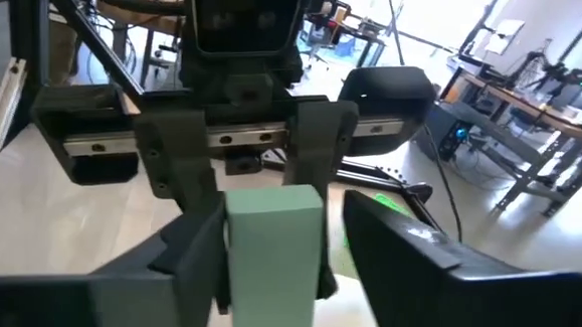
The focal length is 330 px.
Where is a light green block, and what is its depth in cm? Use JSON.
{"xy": [275, 215], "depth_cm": 9.1}
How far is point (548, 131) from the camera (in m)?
2.897
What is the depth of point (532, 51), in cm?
320.5
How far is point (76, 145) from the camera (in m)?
0.149
